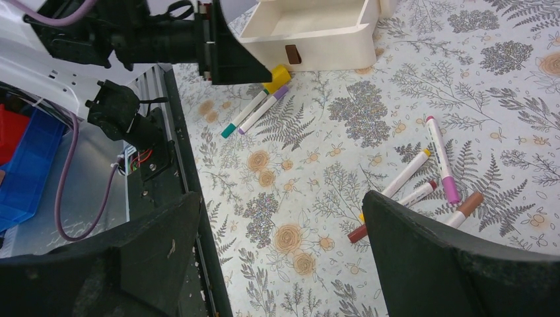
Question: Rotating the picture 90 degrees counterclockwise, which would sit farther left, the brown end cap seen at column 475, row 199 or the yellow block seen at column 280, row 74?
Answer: the yellow block

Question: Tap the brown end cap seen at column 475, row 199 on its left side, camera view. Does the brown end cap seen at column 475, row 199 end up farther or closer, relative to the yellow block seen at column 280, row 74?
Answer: farther

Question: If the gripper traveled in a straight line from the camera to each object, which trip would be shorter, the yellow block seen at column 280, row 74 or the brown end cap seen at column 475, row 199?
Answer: the brown end cap

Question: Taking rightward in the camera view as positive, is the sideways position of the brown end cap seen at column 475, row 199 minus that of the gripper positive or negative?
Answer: positive

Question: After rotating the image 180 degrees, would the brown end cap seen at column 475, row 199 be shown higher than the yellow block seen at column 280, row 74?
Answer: yes

